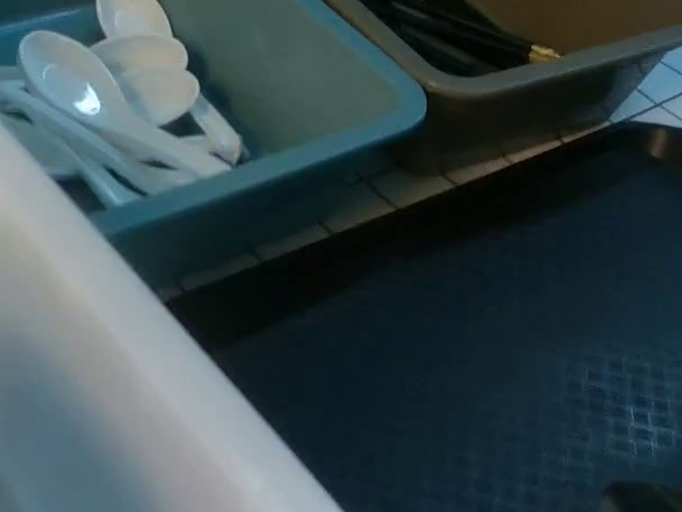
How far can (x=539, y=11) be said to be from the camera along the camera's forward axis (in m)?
0.737

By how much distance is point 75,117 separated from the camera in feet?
1.760

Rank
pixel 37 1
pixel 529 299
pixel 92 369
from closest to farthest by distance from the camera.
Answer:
pixel 92 369 < pixel 529 299 < pixel 37 1

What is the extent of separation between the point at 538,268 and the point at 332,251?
4.47 inches

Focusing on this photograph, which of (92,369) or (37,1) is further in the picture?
(37,1)

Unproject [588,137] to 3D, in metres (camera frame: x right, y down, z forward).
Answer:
(0.155, -0.074, 0.647)

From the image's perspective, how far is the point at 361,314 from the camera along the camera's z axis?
0.502 m

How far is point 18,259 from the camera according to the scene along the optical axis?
330 millimetres

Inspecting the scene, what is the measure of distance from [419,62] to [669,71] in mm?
300

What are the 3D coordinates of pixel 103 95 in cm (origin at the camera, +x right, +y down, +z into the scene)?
(-13.0, -8.7, 55.0)

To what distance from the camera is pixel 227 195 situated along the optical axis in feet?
1.420

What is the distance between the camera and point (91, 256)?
1.005 ft

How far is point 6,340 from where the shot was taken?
0.355m

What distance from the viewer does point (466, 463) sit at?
0.449 meters

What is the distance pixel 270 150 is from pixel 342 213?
62 mm

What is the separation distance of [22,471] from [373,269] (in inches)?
8.58

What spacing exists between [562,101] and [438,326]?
0.607 ft

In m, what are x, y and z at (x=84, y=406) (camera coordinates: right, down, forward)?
(-0.082, 0.048, 0.319)

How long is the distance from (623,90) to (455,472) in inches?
12.29

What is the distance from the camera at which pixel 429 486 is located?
0.437 metres

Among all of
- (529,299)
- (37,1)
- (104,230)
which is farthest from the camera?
(37,1)

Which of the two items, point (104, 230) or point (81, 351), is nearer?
point (81, 351)
